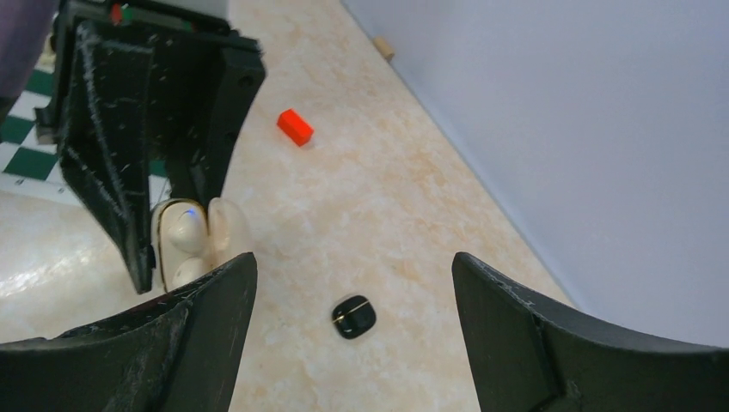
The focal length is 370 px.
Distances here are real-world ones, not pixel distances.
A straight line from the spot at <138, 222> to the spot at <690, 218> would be 63.4 cm long.
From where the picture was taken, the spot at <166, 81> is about 17.1 cm away.
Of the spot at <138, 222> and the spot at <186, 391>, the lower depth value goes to the spot at <186, 391>.
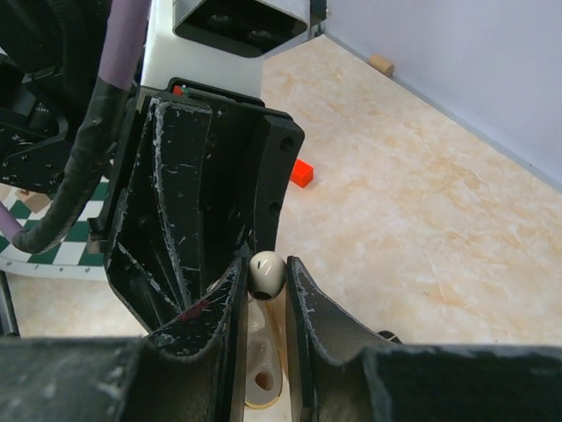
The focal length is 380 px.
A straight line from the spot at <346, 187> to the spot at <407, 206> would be 9.0 cm long.
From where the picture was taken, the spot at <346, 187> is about 56.5 cm away.
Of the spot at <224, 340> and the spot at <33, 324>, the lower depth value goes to the spot at <224, 340>.
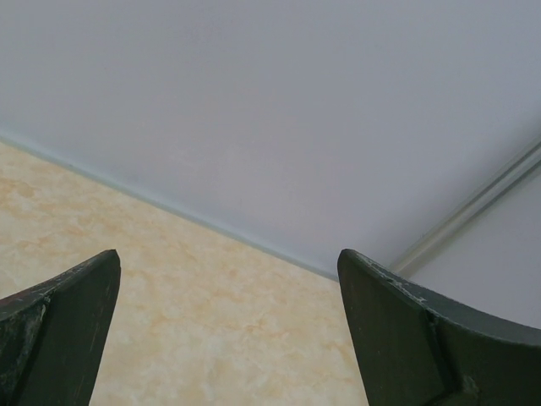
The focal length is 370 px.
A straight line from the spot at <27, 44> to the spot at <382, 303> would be 62.8 cm long.
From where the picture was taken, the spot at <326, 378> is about 58.2 cm away.
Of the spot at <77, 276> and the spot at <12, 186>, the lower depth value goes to the spot at <77, 276>.
